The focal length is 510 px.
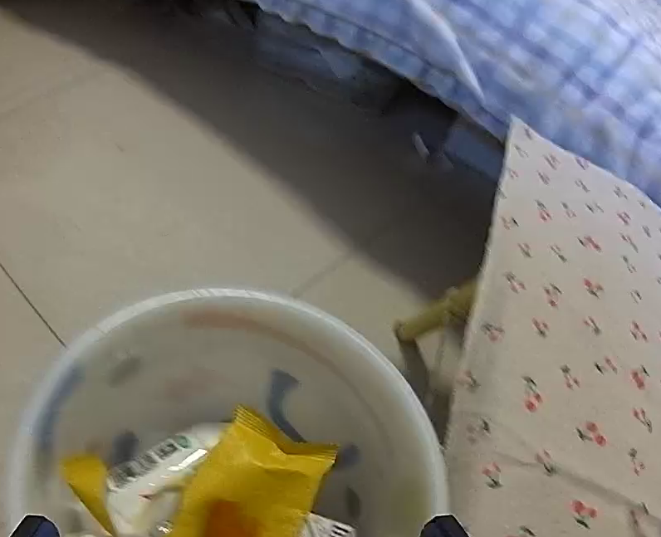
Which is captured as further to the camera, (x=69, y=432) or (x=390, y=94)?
(x=390, y=94)

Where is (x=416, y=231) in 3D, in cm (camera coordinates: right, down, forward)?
(12.9, -5.9, 76.3)

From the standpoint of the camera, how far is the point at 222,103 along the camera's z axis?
0.84 metres

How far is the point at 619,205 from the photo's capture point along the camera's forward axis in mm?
383

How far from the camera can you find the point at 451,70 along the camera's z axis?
52.9 centimetres

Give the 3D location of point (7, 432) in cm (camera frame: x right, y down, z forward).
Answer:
(-32.5, 15.5, 42.0)

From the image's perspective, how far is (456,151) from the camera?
0.91 meters

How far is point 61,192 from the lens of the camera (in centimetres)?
63.3

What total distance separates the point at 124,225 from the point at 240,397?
0.41 meters

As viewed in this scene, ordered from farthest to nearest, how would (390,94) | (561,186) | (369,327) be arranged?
(390,94)
(369,327)
(561,186)

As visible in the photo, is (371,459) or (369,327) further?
(369,327)

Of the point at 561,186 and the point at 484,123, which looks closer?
the point at 561,186

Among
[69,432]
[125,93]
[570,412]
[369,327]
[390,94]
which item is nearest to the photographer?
[69,432]

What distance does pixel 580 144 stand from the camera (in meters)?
0.47

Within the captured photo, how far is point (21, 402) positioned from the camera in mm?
444

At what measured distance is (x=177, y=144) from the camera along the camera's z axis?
2.449 ft

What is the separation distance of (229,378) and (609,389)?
0.22m

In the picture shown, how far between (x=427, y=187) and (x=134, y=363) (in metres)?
0.68

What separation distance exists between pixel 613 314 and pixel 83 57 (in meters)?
0.97

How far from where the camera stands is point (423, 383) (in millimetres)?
600

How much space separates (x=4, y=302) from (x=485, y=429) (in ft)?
1.76

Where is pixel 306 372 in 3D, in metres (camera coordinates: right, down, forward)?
(-0.012, 0.053, 0.260)

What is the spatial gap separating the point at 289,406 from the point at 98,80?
78.1 cm
